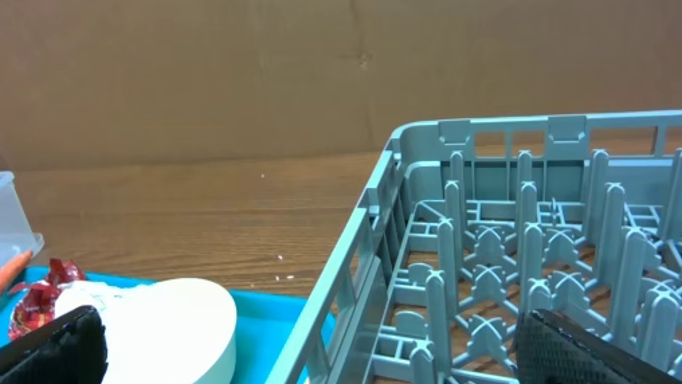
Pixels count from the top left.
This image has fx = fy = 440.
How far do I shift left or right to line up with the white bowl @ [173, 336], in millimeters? left 95mm
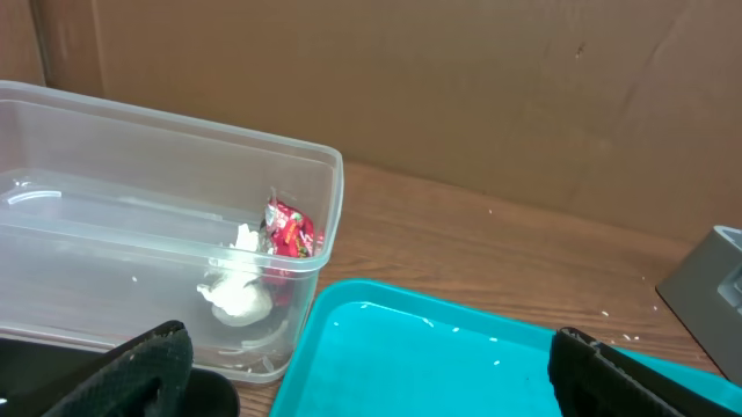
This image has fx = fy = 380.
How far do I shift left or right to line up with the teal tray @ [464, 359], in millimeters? right 78mm
